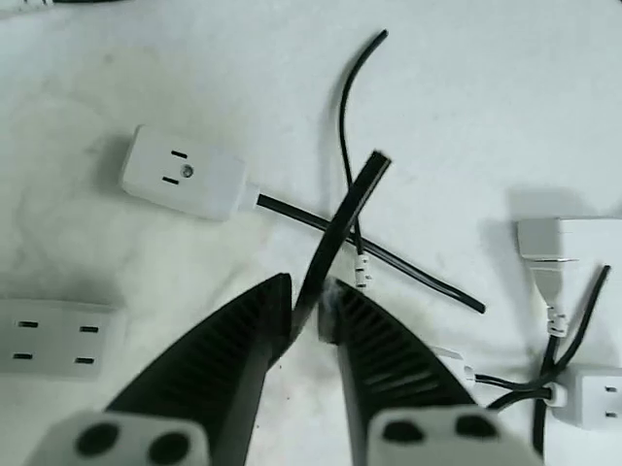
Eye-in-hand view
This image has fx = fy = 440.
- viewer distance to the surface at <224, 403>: 8.4 centimetres.
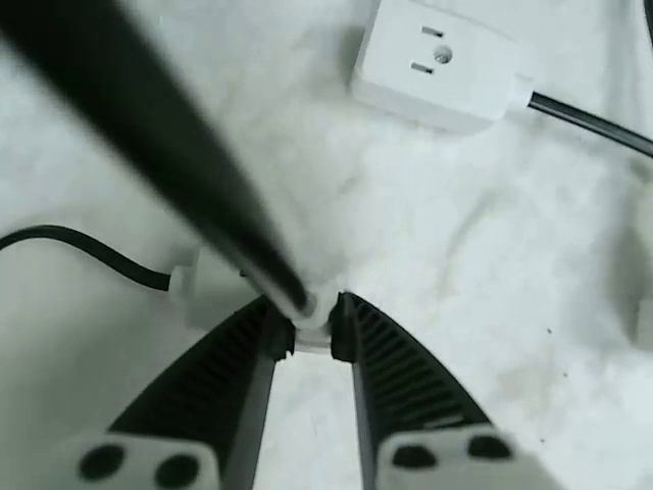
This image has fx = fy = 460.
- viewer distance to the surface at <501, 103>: 14.7 centimetres.
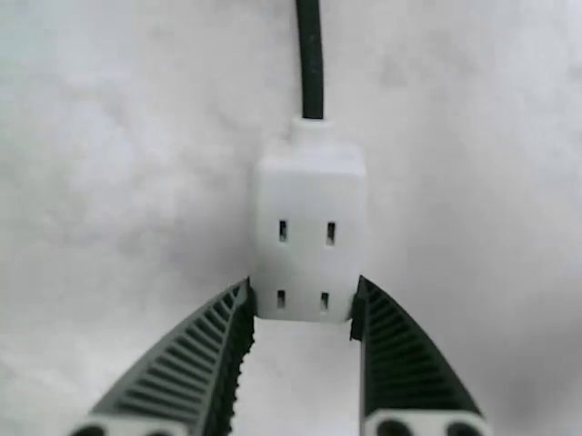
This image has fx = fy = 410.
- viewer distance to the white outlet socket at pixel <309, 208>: 10.3 centimetres.
